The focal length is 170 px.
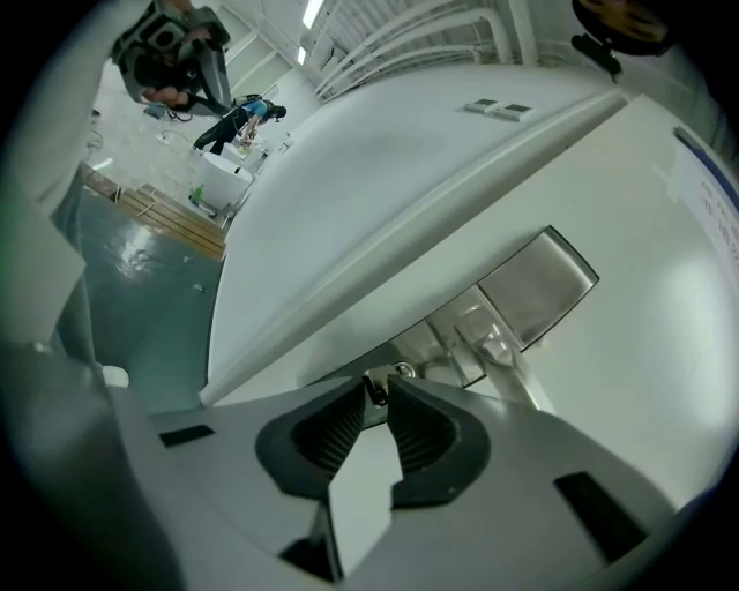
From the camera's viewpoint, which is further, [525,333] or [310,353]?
[310,353]

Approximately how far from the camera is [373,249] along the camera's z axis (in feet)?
0.882

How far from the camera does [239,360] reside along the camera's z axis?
386 mm

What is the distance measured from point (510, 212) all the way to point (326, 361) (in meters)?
0.291

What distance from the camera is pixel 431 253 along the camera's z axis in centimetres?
19.3

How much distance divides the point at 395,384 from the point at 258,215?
1.124m

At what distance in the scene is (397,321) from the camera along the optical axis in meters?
0.186

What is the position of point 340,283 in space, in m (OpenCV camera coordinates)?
(-0.051, -0.015, 0.281)

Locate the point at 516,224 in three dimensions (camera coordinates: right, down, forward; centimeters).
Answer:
(16.0, -7.5, 15.2)

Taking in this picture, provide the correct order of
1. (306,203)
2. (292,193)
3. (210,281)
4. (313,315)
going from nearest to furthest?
(313,315)
(306,203)
(292,193)
(210,281)

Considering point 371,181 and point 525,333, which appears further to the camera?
point 371,181

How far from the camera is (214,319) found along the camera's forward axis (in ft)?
2.257

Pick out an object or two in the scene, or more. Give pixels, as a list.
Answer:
- small metal key [377, 390]
- white door [629, 393]
- round lock cylinder [401, 373]
- brushed steel door handle [536, 283]

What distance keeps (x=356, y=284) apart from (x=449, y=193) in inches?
7.91

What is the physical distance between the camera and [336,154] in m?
0.592

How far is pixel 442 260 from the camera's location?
0.183 metres

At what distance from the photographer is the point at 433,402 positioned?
6.8 cm

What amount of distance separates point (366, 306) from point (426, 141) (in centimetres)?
44.0
